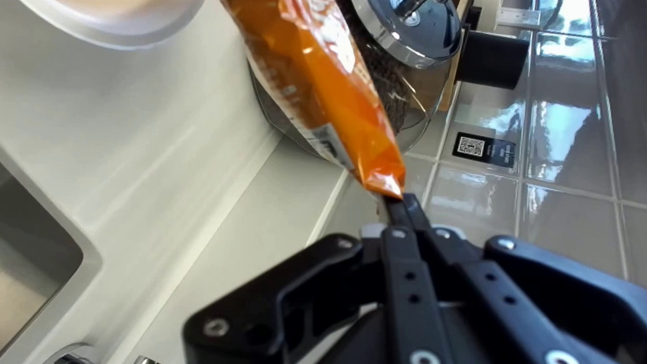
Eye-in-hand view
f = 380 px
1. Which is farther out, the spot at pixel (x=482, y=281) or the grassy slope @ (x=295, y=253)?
no grassy slope in view
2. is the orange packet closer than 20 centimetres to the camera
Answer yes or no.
yes
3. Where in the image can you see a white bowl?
(x=122, y=43)
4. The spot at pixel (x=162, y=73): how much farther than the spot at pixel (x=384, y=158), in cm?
14.7
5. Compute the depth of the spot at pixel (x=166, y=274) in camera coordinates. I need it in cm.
36.5
